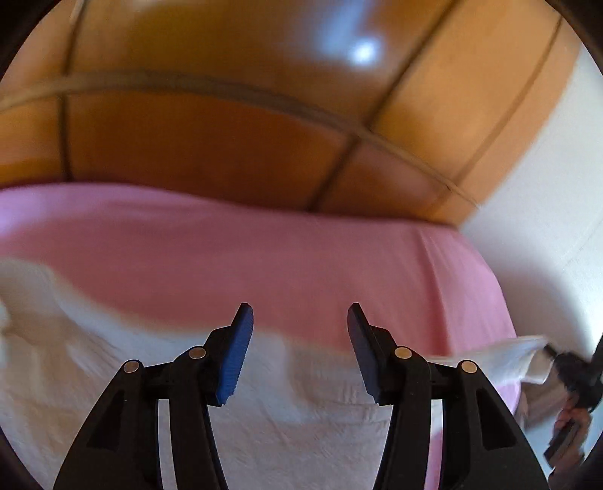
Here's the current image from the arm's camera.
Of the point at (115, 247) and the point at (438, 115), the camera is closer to the point at (115, 247).
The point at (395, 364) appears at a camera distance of seventy-one millimetres.
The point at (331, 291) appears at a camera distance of two hundred forty-two millimetres.
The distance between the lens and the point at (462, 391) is fifty-three millimetres.
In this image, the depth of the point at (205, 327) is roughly one hundred sixty millimetres.
